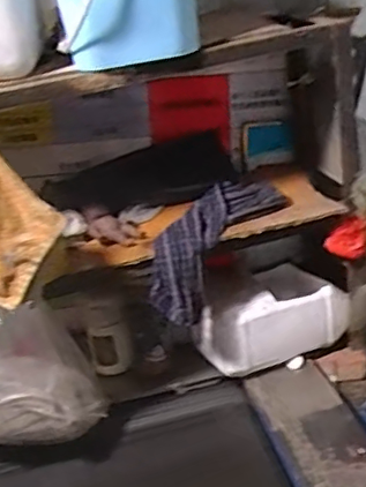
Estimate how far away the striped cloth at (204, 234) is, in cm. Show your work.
Edge pixels: (265, 182), (164, 318)
Real span ≈ 27.5 cm
Apparent span = √((265 - 164)² + (318 - 182)²) = 169 px
Focal length ≈ 650 px
Distance = focal length · real span / apparent span = 650 · 27.5 / 169 = 105.8 cm
